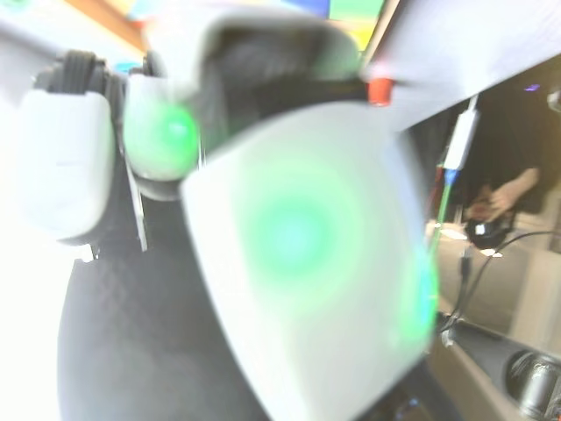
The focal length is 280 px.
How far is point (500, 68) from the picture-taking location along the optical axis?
296 millimetres

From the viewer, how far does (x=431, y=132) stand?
874 millimetres

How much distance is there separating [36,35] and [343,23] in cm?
36.5

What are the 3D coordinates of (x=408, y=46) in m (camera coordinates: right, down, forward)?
(0.130, -0.186, 0.279)

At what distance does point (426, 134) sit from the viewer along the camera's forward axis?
87.8 centimetres

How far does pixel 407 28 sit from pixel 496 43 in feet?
0.289

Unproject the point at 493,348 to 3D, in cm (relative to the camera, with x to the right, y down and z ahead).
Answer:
(33.9, 19.8, 43.0)

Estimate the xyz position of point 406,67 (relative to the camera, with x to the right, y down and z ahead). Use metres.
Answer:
(0.150, -0.194, 0.330)

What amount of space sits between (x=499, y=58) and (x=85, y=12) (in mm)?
393

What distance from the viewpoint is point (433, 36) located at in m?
0.251

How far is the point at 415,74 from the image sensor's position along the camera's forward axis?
35.2 centimetres

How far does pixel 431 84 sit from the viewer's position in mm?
378

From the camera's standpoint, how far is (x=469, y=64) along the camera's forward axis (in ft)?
0.982

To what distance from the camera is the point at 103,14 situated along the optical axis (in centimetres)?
23.2

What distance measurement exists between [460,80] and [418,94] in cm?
8.6

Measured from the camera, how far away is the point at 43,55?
1.147ft

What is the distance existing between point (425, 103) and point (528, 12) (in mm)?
287

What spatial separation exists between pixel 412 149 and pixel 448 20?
2.441ft
